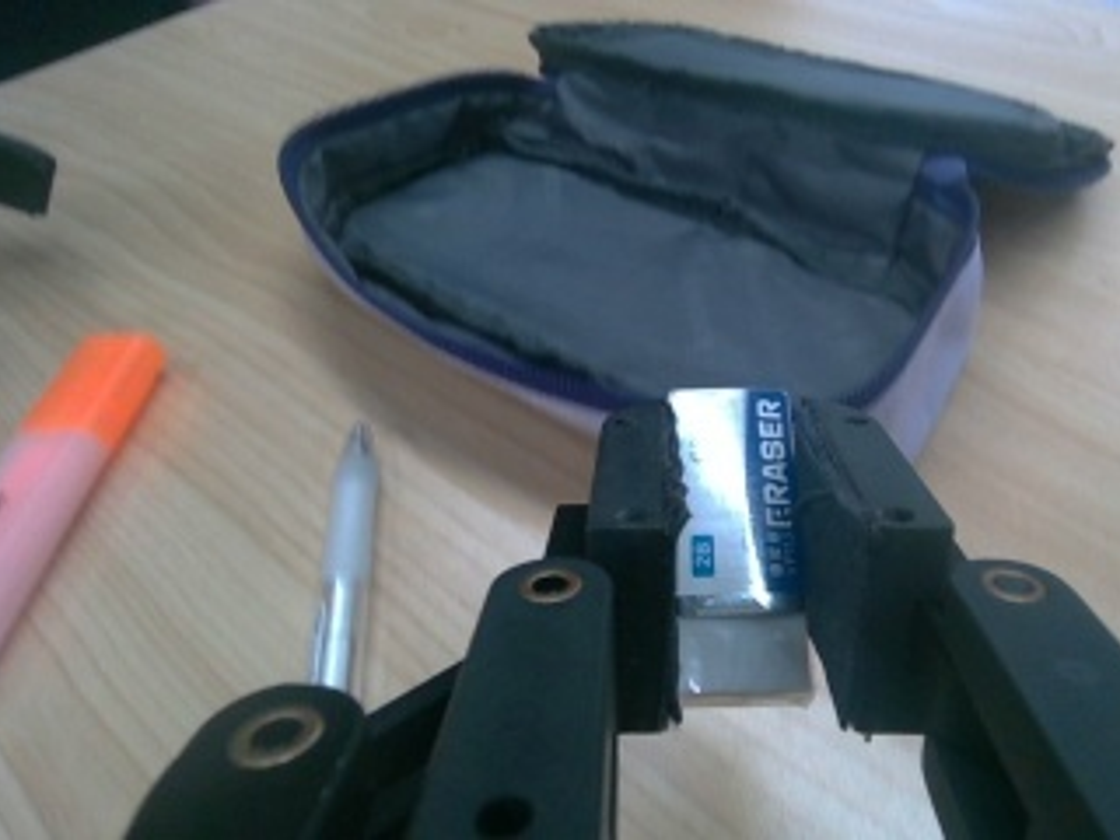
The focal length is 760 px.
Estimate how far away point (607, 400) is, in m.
0.18
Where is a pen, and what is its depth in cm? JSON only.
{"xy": [355, 481], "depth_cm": 20.4}
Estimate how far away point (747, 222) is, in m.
0.26
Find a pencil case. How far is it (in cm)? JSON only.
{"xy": [642, 222], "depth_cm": 27.0}
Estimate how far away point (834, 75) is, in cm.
29.4
